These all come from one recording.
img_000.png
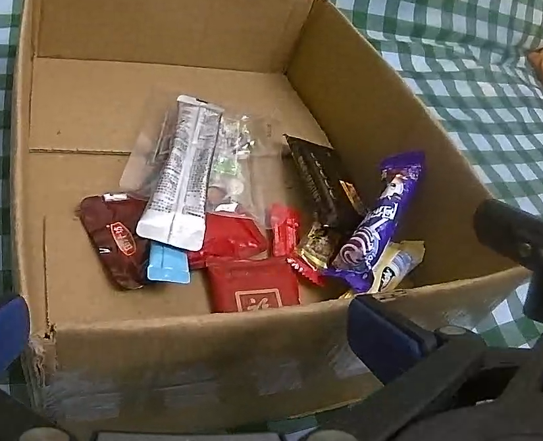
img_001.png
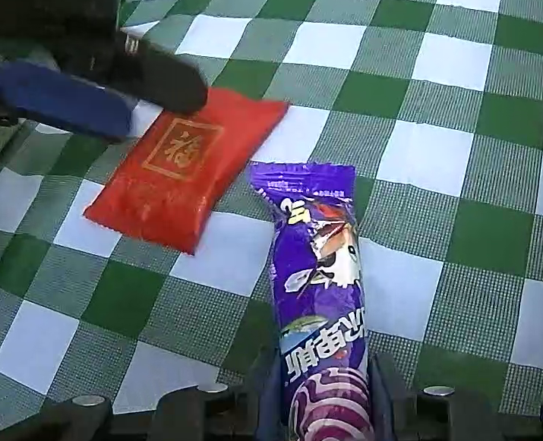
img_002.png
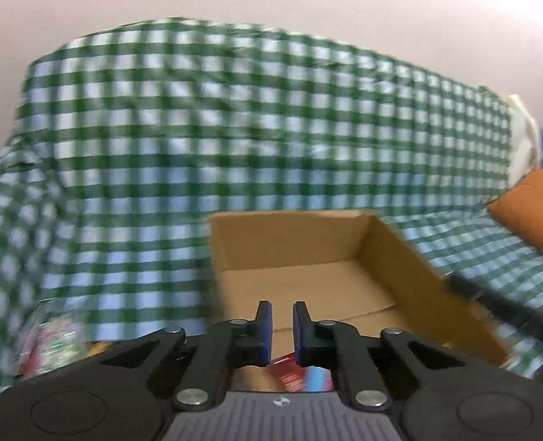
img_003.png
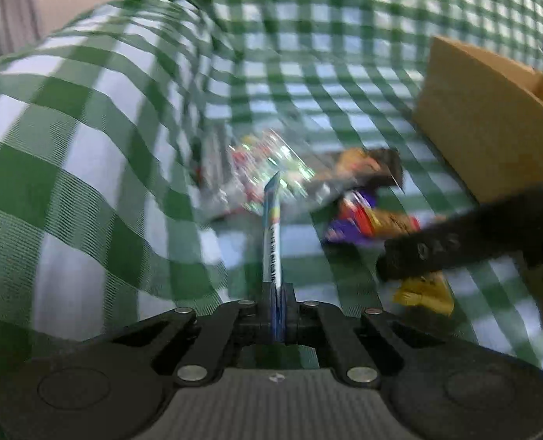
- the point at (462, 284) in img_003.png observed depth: 20 centimeters
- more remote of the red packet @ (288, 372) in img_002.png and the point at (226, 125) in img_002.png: the point at (226, 125) in img_002.png
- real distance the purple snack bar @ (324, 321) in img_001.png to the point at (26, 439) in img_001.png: 8 centimeters
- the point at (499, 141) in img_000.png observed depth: 67 centimeters
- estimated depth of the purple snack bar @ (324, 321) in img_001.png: 13 centimeters
